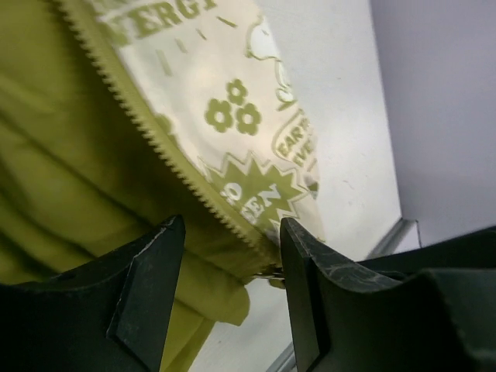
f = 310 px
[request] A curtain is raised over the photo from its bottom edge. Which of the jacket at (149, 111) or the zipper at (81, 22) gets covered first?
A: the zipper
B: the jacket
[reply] B
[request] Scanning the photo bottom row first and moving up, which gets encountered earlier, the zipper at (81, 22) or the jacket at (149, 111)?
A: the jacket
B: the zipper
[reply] A
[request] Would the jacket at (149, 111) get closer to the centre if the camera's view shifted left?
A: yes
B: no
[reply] A
